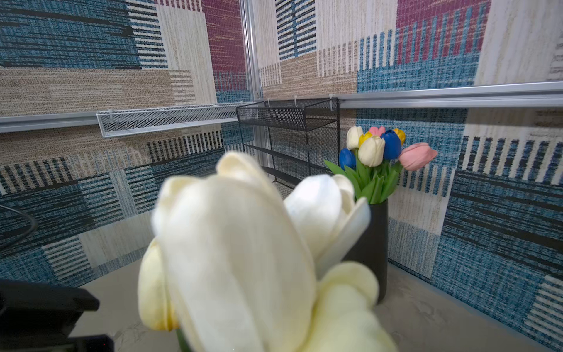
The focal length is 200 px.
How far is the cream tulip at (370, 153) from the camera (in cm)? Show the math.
Real size ≈ 4.3 cm
Edges: (368, 166), (373, 136)
Apparent size = √((373 − 368)² + (166 − 136)²) = 30 px
Depth = focal length × real size / apparent size = 200 × 4.3 / 30 = 28.7 cm
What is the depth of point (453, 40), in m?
0.337
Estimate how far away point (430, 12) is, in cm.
34.9
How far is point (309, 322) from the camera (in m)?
0.064
